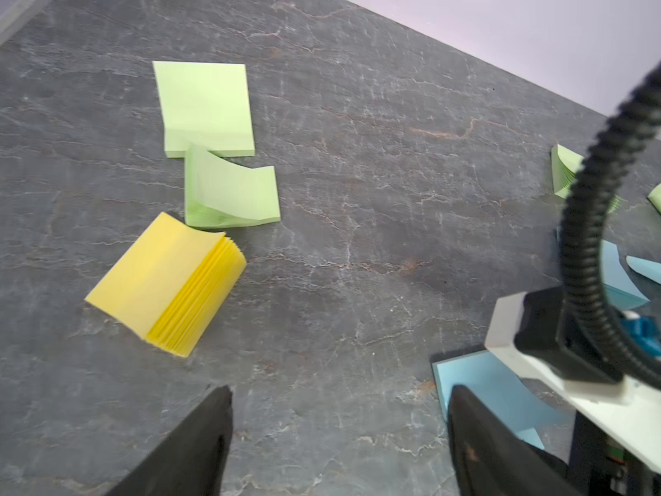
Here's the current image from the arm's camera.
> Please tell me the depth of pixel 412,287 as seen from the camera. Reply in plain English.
The estimated depth of pixel 412,287 from the camera is 262 mm.
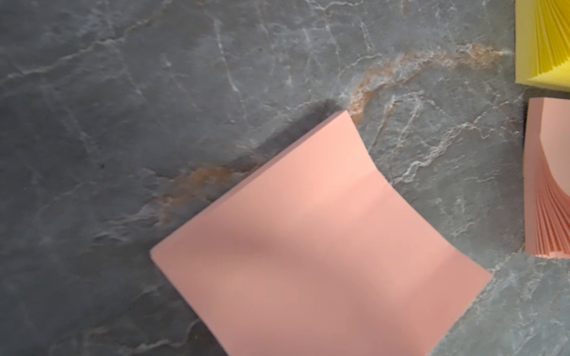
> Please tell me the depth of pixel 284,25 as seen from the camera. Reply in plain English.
The estimated depth of pixel 284,25 from the camera is 122 mm.
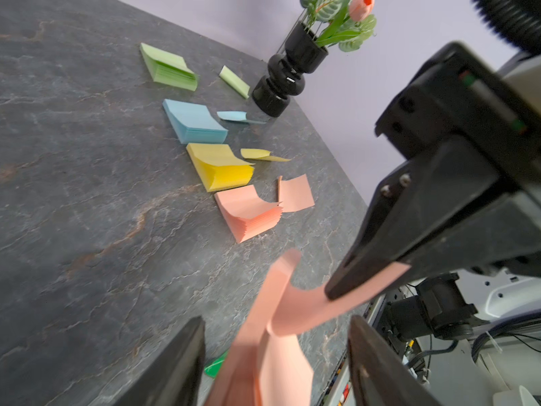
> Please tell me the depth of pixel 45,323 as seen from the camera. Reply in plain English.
The estimated depth of pixel 45,323 from the camera is 171 mm.
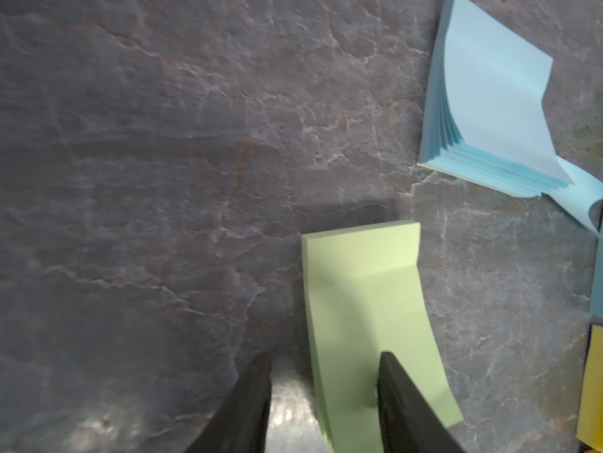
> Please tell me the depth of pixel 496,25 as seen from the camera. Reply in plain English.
The estimated depth of pixel 496,25 from the camera is 121 mm.
